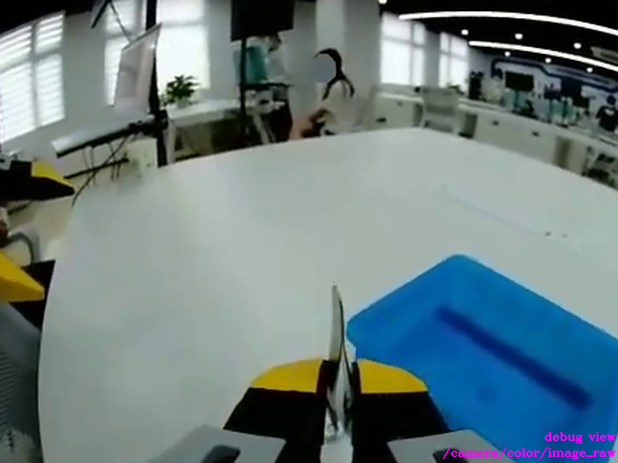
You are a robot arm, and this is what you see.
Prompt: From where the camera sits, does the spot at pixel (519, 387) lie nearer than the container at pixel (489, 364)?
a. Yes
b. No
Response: a

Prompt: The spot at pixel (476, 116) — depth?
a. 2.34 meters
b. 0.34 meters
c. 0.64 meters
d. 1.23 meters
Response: a

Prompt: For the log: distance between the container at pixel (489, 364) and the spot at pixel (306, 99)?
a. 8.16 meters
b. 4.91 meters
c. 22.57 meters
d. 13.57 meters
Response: b

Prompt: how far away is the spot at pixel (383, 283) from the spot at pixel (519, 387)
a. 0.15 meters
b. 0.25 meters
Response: a

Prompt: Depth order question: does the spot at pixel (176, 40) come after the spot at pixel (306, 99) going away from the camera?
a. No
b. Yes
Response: a

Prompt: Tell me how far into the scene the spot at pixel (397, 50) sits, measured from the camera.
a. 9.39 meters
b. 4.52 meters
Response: b

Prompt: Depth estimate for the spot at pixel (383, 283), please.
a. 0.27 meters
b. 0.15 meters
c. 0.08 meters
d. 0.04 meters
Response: a

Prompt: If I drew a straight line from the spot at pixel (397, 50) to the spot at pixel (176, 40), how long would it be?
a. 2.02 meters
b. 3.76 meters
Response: b

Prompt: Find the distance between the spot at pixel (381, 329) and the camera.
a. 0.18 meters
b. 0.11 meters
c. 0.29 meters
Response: a

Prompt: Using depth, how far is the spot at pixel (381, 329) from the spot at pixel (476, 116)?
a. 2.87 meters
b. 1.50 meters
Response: a

